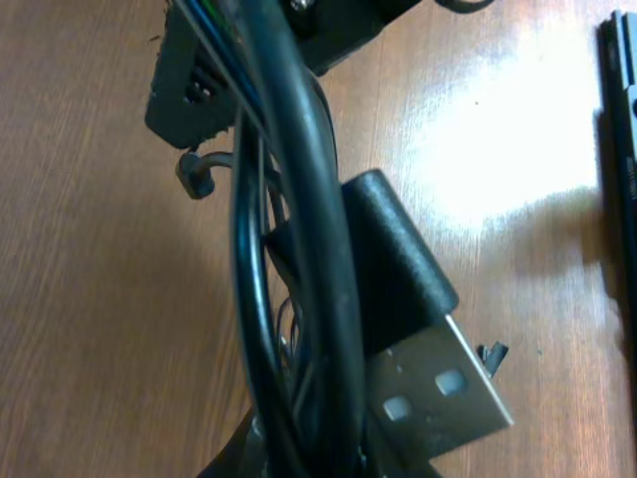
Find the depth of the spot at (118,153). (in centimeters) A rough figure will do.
38 cm.
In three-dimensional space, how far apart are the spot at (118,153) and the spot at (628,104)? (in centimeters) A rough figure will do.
48 cm.
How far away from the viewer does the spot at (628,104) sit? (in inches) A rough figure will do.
16 in.
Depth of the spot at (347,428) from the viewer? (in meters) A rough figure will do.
0.06 m.
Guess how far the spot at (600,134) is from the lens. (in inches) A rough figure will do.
17 in.
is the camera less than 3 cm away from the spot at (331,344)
Nope.
